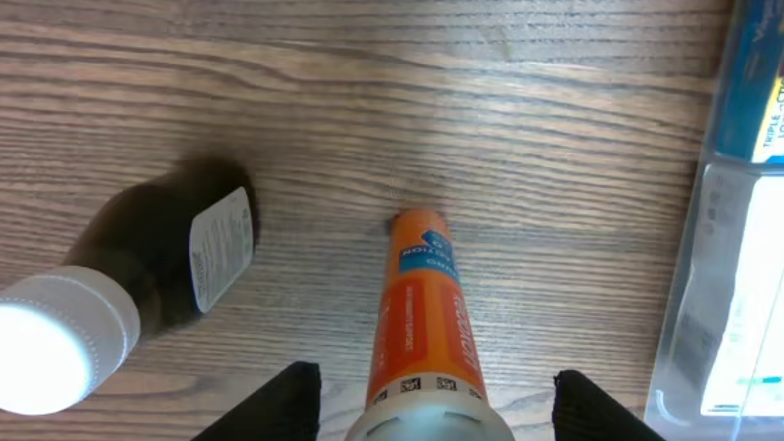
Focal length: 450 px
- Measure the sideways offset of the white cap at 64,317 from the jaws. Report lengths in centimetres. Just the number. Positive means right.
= -8
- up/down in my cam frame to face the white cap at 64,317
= up
